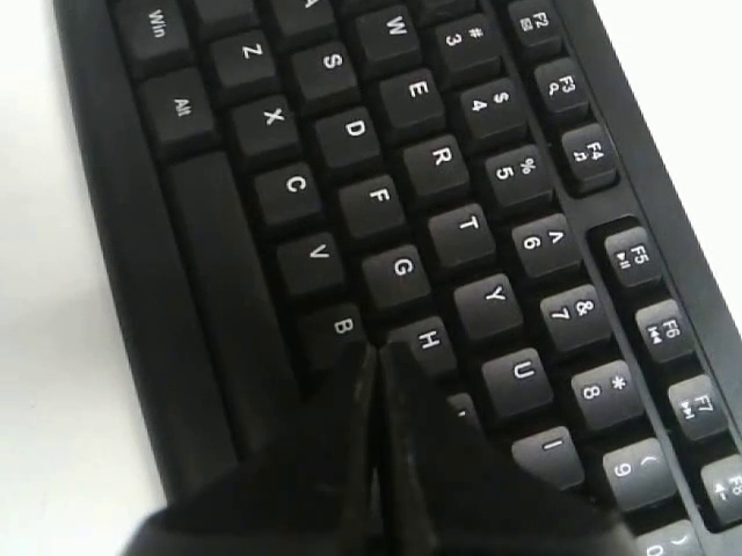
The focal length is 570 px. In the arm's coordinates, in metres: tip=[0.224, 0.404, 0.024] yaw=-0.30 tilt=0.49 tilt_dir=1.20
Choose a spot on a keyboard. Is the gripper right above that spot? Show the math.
Keyboard: pixel (322, 176)
Going straight down, the gripper lands at: (372, 405)
Offset right in the image ≈ -0.013 m
Offset up in the image ≈ 0.057 m
Image right, in the arm's axes = (cos(yaw), sin(yaw)) = (cos(-0.30), sin(-0.30)) = (0.955, -0.296)
Image up, in the arm's axes = (-sin(yaw), cos(yaw)) = (0.296, 0.955)
Move = offset right × image right + offset up × image up = -0.013 × (0.955, -0.296) + 0.057 × (0.296, 0.955) = (0.004, 0.058) m
Goal = tip + move = (0.224, 0.404) + (0.004, 0.058) = (0.228, 0.462) m
Distance to move = √(0.004² + 0.058²) = 0.058 m
Lined up (within 0.02 m)? 0.058 ≥ 0.02, so no
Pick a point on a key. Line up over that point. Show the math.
Key: pixel (176, 109)
Going straight down, the gripper lands at: (372, 405)
Offset right in the image ≈ -0.051 m
Offset up in the image ≈ 0.073 m
Image right, in the arm's axes = (cos(yaw), sin(yaw)) = (cos(-0.30), sin(-0.30)) = (0.955, -0.296)
Image up, in the arm's axes = (-sin(yaw), cos(yaw)) = (0.296, 0.955)
Move = offset right × image right + offset up × image up = -0.051 × (0.955, -0.296) + 0.073 × (0.296, 0.955) = (-0.027, 0.085) m
Goal = tip + move = (0.224, 0.404) + (-0.027, 0.085) = (0.197, 0.489) m
Distance to move = √((-0.027)² + 0.085²) = 0.089 m
Lined up before moving (within 0.02 m)? 0.089 ≥ 0.02, so no
